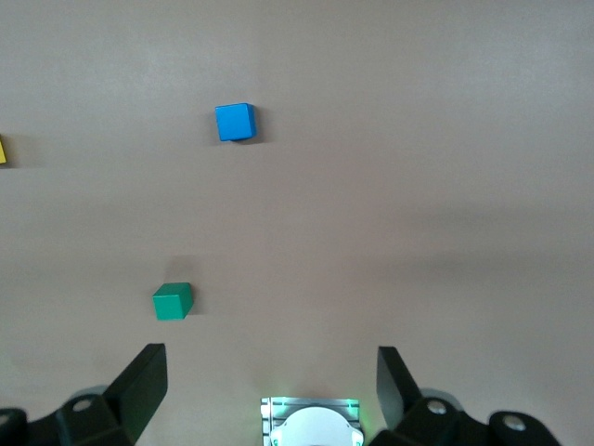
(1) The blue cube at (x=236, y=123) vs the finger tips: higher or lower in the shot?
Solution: higher
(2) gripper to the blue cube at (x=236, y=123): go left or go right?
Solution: left
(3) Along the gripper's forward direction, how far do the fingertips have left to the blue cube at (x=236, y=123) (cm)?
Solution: 38.6 cm
